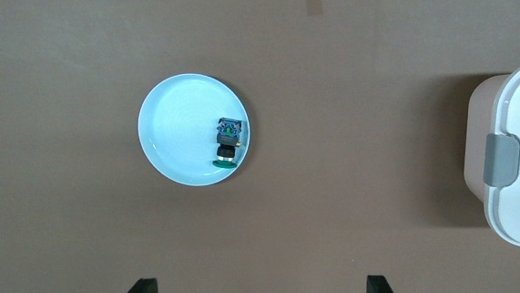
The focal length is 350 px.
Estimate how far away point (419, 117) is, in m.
0.565
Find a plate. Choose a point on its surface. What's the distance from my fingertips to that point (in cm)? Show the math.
Where the fingertips would meet: pixel (264, 283), depth ≈ 16.4 cm
Plate: pixel (181, 109), depth ≈ 58.2 cm
Ahead = object depth - fingertip depth = 58.2 - 16.4 = 41.8 cm
Right of the fingertips ≈ -16.4 cm
Down from the fingertips ≈ -12.8 cm
Straight-line distance = √(ahead² + right² + down²) = √(41.8² + (-16.4)² + (-12.8)²) = 46.7 cm
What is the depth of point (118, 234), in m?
0.638
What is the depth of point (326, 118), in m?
0.574
